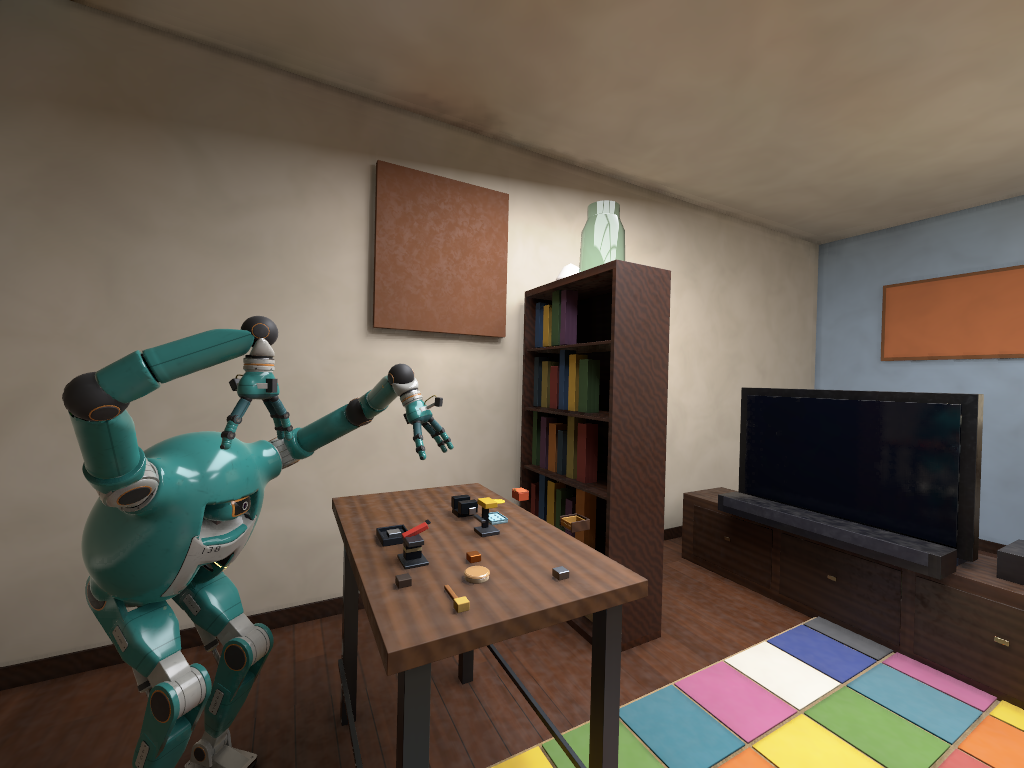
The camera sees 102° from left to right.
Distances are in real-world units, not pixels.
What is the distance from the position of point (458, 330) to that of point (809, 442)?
7.077 feet

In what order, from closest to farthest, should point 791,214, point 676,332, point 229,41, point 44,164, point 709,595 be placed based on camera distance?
1. point 44,164
2. point 229,41
3. point 709,595
4. point 676,332
5. point 791,214

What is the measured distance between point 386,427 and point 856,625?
2.664 meters

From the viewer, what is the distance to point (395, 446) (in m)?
2.380

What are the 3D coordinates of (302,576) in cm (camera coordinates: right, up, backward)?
(-108.7, -99.9, -216.8)

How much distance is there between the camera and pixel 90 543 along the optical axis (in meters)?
1.095

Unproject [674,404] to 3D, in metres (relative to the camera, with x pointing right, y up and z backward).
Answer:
(1.343, -0.169, -3.452)

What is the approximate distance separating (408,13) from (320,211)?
0.962 metres

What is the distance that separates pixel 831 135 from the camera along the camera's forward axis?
2514mm

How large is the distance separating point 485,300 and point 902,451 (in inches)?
91.08

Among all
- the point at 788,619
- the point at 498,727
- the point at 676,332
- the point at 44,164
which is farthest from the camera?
the point at 676,332

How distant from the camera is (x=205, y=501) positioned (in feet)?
3.708

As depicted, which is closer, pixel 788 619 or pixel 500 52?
pixel 500 52

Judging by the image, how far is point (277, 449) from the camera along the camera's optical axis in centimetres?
139.7

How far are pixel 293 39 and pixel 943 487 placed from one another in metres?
3.621

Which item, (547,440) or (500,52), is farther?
(547,440)

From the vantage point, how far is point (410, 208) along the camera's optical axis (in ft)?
7.659

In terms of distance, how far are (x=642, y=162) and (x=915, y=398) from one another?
2095 millimetres

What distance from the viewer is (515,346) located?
107.68 inches

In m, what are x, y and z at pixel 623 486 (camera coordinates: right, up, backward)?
(0.526, -0.484, -1.971)

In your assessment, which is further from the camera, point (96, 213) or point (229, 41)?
point (229, 41)

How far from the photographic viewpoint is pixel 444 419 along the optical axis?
8.252 ft

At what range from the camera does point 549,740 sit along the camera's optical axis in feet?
4.816
